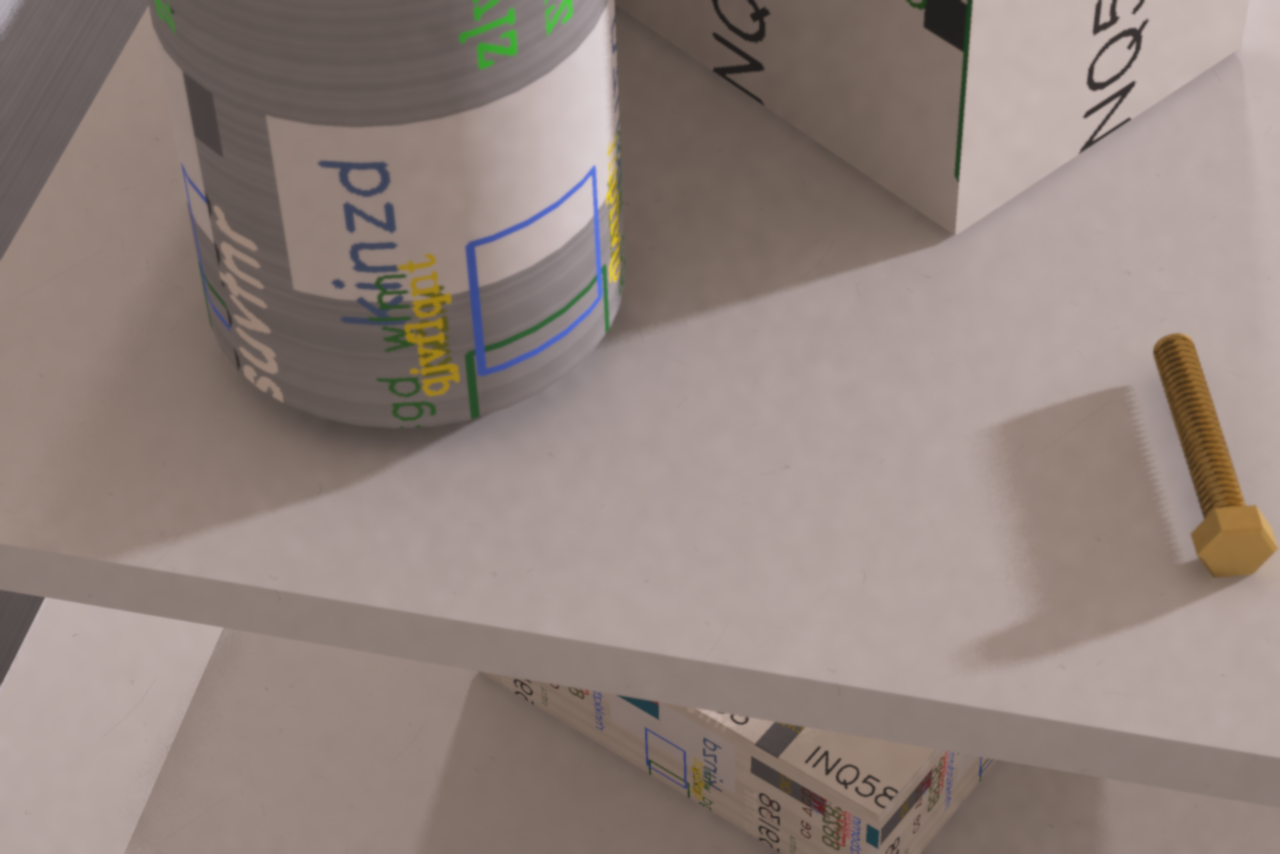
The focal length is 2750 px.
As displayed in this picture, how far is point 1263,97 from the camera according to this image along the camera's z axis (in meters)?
0.432

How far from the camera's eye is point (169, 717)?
0.716m

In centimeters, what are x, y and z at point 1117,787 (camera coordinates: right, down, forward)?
(8.9, 6.7, 51.0)

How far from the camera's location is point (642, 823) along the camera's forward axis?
1.665ft

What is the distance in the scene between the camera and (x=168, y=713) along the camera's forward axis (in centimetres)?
71.6

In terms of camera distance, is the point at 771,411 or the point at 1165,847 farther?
the point at 1165,847

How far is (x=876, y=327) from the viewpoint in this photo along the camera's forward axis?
0.398 m

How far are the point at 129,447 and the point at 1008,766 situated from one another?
0.200 metres

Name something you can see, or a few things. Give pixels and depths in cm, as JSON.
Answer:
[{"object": "bolt", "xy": [1210, 467], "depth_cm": 36.8}]

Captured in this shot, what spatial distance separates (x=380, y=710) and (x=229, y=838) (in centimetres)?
3.9

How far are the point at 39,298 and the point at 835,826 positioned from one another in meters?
0.170

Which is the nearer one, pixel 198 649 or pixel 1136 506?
pixel 1136 506

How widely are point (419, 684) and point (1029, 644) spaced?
0.653 feet

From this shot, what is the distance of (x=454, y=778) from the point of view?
0.516 meters

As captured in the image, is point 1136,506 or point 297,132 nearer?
point 297,132

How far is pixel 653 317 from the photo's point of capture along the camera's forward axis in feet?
1.316

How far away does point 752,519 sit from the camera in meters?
0.373

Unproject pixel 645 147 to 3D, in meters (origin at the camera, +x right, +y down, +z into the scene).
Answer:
(0.001, -0.043, 0.427)
